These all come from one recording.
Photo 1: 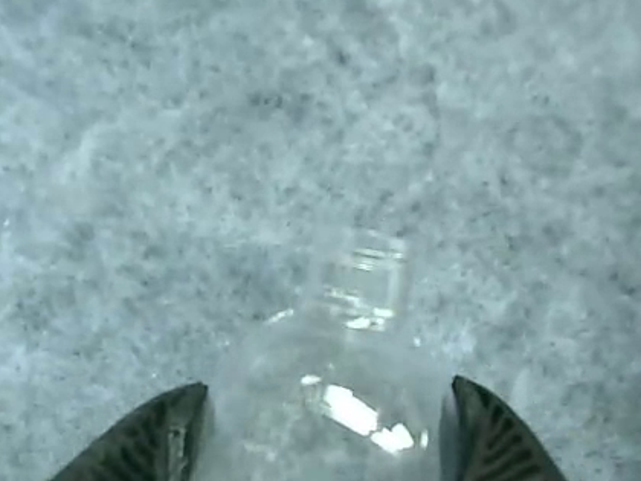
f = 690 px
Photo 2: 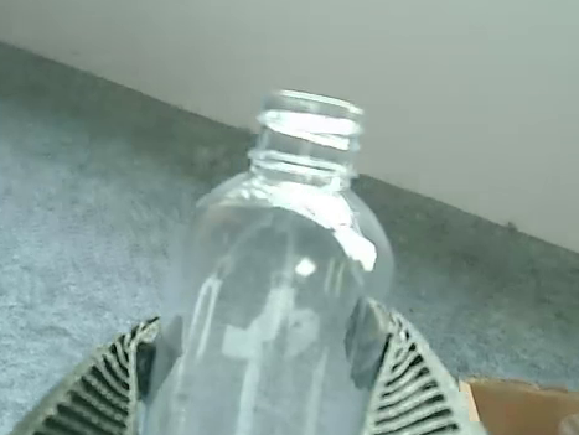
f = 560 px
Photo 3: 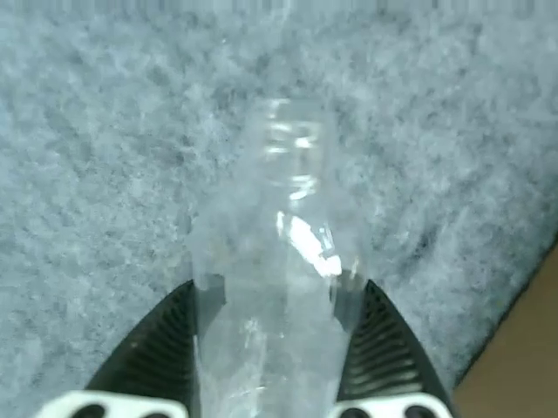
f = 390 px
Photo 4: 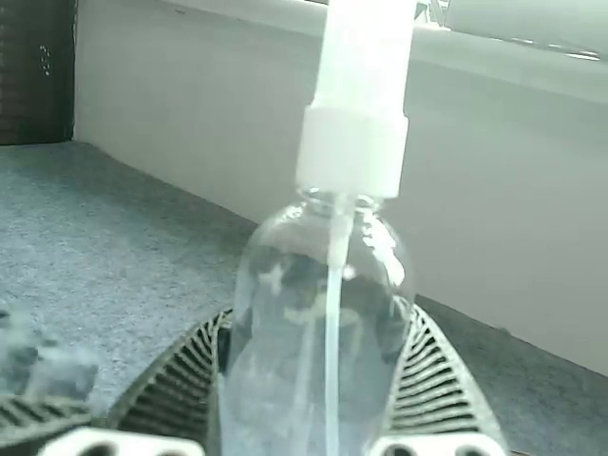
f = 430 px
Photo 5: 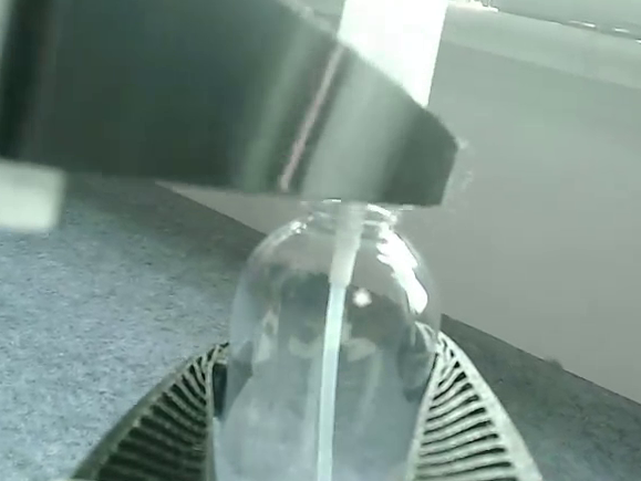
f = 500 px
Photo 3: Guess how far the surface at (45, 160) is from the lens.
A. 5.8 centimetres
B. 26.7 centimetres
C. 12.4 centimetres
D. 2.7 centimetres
C.
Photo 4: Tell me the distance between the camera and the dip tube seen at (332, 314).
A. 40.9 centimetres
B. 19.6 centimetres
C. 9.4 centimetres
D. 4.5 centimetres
C.
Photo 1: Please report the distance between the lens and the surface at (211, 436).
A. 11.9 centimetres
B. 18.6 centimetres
A.
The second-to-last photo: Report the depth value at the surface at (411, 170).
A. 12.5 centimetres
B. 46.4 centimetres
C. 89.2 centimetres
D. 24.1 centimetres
B.
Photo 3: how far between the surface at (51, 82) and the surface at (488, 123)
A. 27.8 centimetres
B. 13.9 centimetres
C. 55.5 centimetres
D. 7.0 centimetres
B.
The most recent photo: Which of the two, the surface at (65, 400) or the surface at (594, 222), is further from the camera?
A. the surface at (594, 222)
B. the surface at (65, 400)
A.
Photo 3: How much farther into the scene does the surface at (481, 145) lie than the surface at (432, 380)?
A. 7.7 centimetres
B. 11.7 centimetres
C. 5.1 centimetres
C.
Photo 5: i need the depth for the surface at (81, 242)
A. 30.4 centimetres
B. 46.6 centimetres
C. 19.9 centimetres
B.
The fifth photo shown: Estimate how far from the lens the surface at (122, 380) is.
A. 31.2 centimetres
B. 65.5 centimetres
A.
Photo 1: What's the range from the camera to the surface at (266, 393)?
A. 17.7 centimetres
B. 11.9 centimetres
B.
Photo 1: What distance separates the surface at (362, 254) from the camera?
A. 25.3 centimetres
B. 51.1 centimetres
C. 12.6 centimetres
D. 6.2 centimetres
C.
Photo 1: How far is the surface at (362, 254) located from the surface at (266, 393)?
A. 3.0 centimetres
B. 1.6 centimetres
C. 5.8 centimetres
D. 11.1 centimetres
A.
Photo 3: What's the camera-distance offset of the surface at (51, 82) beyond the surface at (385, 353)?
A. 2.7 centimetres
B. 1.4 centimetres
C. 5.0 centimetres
A.
